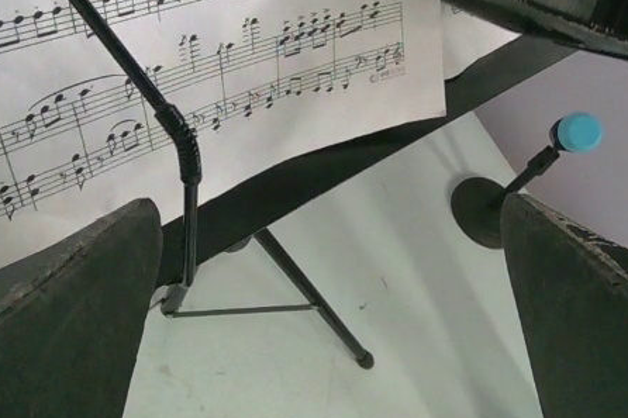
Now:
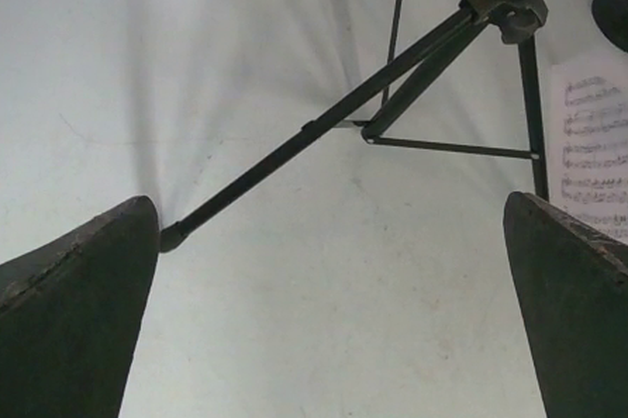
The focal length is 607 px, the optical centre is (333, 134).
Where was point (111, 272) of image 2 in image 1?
on the gripper
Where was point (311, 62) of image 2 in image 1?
hidden
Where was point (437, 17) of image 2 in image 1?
hidden
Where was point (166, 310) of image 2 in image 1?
out of view
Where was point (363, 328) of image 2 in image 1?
out of view
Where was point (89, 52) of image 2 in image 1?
out of view
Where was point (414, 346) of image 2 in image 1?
out of view
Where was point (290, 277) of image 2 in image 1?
out of view
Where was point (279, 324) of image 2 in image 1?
out of view
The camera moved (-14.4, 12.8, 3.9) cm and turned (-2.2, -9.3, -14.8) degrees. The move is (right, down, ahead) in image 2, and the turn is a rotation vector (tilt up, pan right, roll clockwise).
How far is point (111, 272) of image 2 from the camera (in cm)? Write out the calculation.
In image 1: it moves with the camera, so can't triangulate
Estimated depth ≈ 11.9 cm
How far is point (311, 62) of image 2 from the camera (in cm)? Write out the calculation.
In image 1: hidden, so can't triangulate
Estimated depth ≈ 64.3 cm
